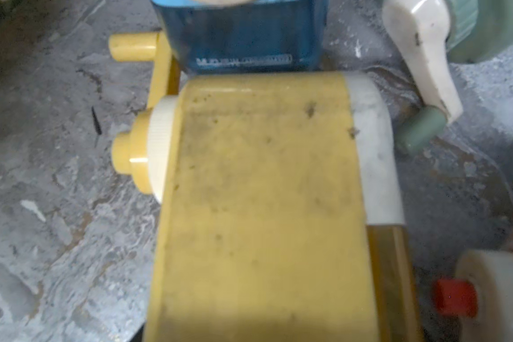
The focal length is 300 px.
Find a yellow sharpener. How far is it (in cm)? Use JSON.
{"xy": [284, 314], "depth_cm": 6.7}
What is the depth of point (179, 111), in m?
0.087
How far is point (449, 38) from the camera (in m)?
0.100
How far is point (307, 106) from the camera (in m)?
0.085
